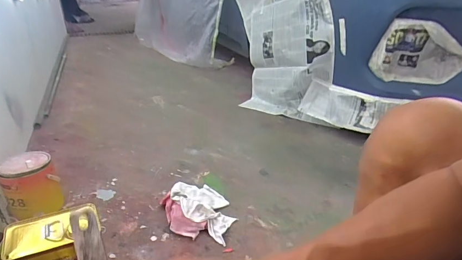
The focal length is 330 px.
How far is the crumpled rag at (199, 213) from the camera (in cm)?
98.7
